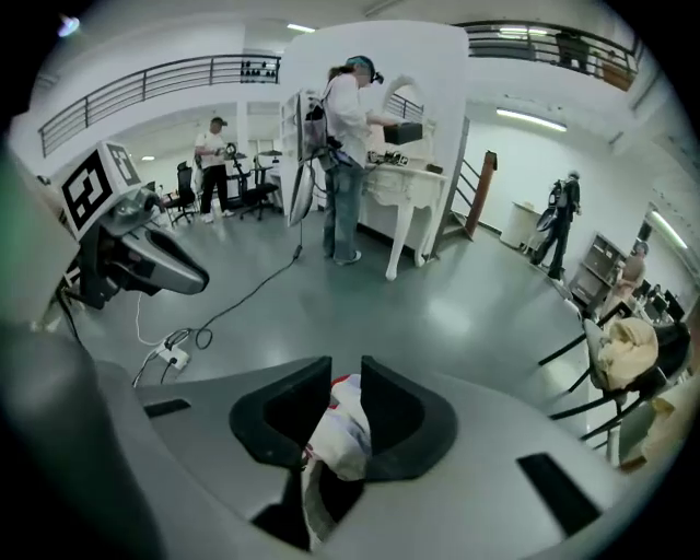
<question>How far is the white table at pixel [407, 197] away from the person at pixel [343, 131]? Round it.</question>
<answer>51 cm</answer>
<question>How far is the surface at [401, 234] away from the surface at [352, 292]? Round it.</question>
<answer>48 cm</answer>
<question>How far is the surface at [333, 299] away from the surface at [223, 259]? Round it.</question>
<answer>112 cm</answer>
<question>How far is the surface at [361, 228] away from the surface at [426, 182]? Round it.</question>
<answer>103 cm</answer>
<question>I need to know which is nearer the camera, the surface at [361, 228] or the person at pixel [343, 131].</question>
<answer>the person at pixel [343, 131]</answer>
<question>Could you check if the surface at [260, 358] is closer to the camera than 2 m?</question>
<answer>yes</answer>
